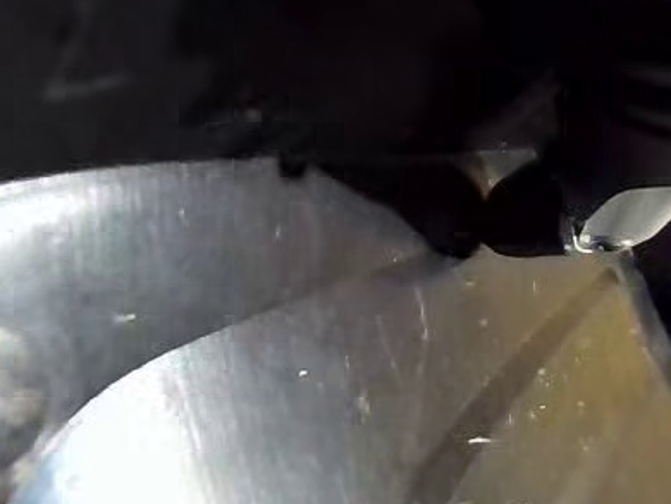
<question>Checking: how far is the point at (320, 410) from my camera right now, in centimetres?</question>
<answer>8.4 cm</answer>
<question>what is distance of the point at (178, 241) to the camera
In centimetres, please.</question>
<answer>7.6 cm</answer>
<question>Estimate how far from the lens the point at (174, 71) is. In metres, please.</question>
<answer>0.063 m</answer>
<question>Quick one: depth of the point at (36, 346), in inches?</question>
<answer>2.7 in</answer>
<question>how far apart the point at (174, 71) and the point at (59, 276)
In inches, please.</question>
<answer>1.2 in</answer>
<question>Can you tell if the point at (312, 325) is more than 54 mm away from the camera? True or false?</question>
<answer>true</answer>
